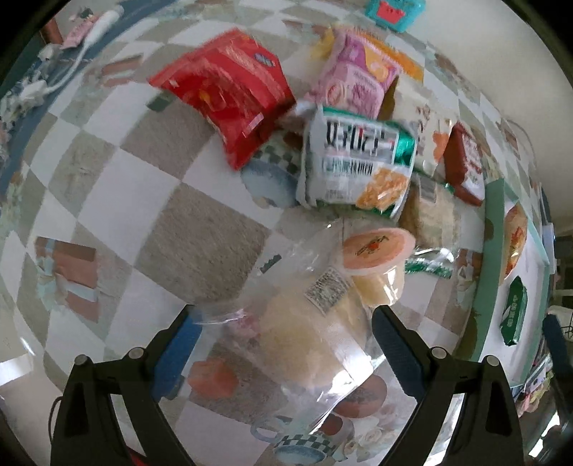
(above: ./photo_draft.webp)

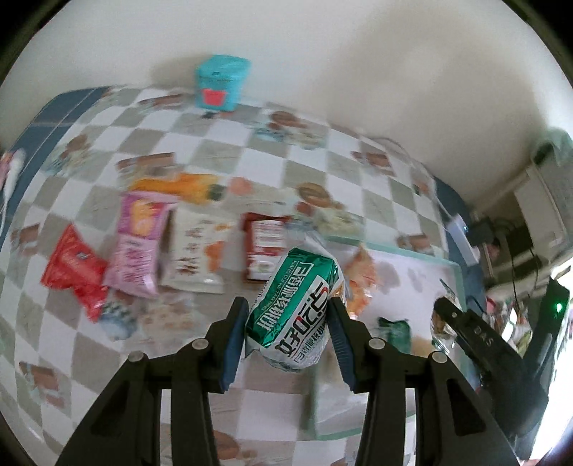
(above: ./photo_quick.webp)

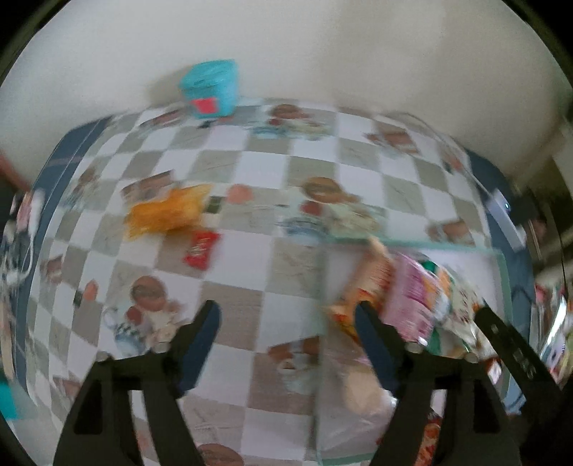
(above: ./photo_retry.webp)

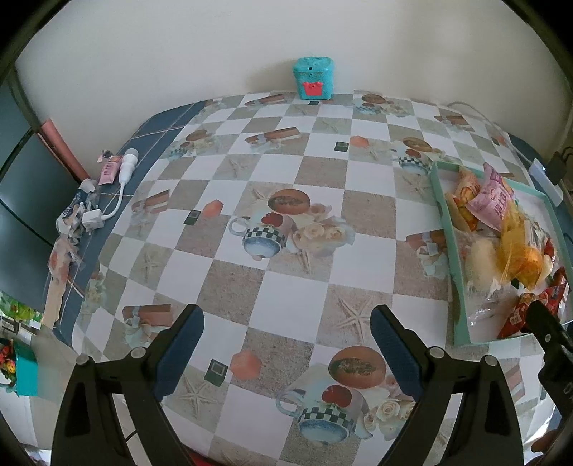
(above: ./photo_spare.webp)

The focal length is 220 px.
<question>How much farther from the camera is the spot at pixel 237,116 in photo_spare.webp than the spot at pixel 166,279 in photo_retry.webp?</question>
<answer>193 millimeters</answer>
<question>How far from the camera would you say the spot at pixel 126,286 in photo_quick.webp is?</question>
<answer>~172 millimeters</answer>
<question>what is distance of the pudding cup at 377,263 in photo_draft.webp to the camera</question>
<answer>~100 millimeters</answer>
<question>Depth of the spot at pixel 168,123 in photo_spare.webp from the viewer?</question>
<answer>~482 millimeters</answer>
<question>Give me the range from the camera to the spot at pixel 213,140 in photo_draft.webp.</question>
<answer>~126 millimeters</answer>
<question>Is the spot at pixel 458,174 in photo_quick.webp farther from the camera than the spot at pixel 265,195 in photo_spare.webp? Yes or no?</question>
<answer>yes</answer>
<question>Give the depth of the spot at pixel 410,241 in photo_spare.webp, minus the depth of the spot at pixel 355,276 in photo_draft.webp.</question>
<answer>112 millimeters</answer>
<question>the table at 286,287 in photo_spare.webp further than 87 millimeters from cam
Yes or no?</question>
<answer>yes</answer>
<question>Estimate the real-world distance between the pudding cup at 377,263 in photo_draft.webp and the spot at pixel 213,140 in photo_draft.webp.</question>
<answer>~123 millimeters</answer>
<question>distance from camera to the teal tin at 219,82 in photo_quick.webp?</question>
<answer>~262 millimeters</answer>
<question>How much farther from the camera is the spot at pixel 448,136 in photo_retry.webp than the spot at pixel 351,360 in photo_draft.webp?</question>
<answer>228 millimeters</answer>
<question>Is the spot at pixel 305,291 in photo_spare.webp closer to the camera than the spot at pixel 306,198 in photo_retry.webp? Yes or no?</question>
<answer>yes</answer>
